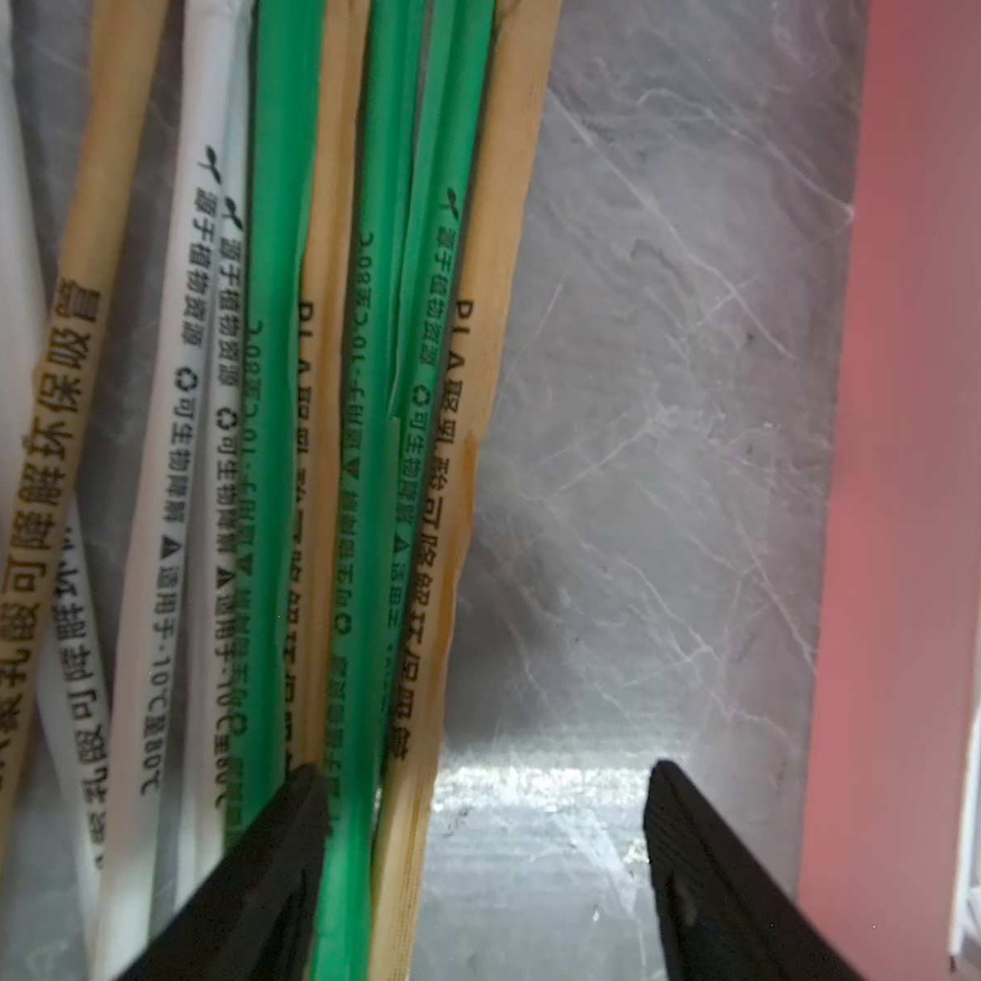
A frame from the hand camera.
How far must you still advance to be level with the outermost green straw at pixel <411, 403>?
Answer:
approximately 47 millimeters
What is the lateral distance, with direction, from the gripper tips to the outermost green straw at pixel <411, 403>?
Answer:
17 millimeters to the left
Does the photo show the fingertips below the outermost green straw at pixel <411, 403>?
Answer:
yes
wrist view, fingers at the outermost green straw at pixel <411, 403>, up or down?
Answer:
up
